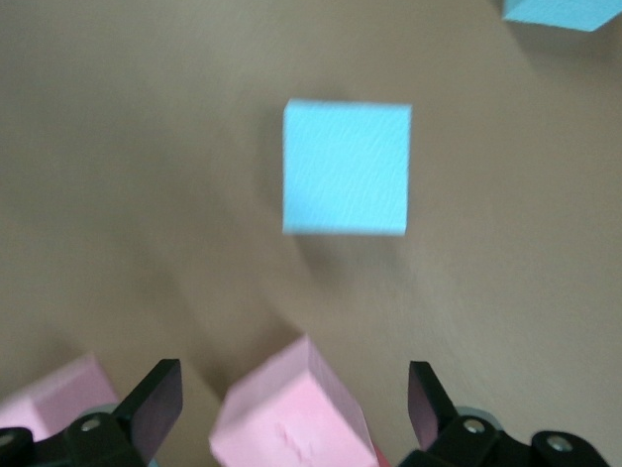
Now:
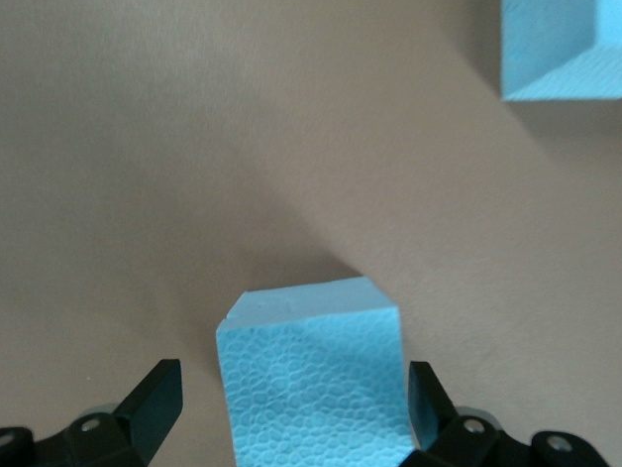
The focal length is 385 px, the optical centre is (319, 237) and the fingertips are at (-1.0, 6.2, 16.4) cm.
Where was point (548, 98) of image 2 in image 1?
[537, 22]
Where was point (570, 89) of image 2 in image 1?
[552, 14]
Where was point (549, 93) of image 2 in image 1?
[536, 17]
